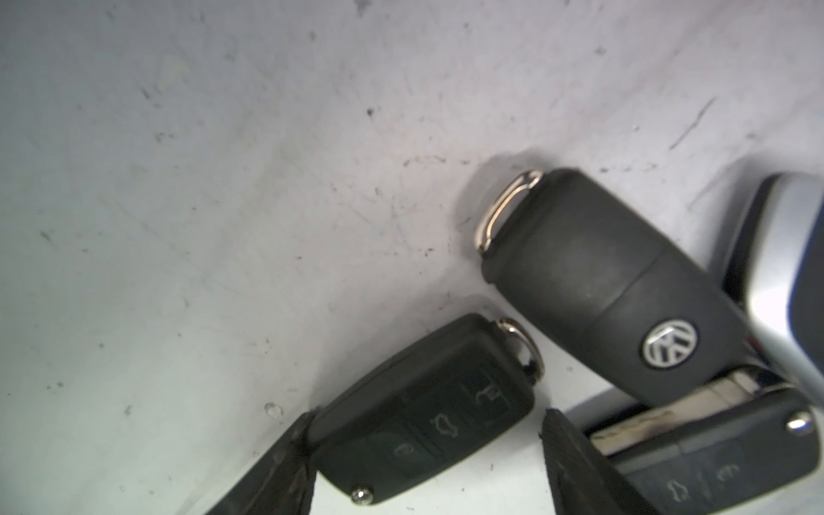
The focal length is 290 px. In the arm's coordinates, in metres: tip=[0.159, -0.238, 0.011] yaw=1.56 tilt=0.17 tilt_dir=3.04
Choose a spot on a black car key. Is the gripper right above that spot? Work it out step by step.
Black car key: at (447, 394)
Where the gripper would land: (418, 420)
Error right in the picture ≈ 0.008 m
Error up in the picture ≈ 0.024 m
Picture right, in the arm's axes = (cos(yaw), sin(yaw)) = (cos(1.56), sin(1.56)) = (0.011, 1.000)
Picture up, in the arm's axes = (-sin(yaw), cos(yaw)) = (-1.000, 0.011)
Move = error right × picture right + error up × picture up = 0.008 × (0.011, 1.000) + 0.024 × (-1.000, 0.011) = (-0.024, 0.008) m
Goal = tip + move = (0.159, -0.238) + (-0.024, 0.008) = (0.135, -0.230) m
Distance to move = √((-0.024)² + 0.008²) = 0.025 m
Lined up (within 0.02 m)? 0.025 ≥ 0.02, so no
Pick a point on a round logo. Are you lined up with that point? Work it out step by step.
Round logo: at (671, 342)
Where the gripper would land: (418, 420)
Error right in the picture ≈ 0.059 m
Error up in the picture ≈ 0.039 m
Picture right, in the arm's axes = (cos(yaw), sin(yaw)) = (cos(1.56), sin(1.56)) = (0.011, 1.000)
Picture up, in the arm's axes = (-sin(yaw), cos(yaw)) = (-1.000, 0.011)
Move = error right × picture right + error up × picture up = 0.059 × (0.011, 1.000) + 0.039 × (-1.000, 0.011) = (-0.038, 0.059) m
Goal = tip + move = (0.159, -0.238) + (-0.038, 0.059) = (0.121, -0.179) m
Distance to move = √((-0.038)² + 0.059²) = 0.070 m
Lined up (within 0.02 m)? 0.070 ≥ 0.02, so no
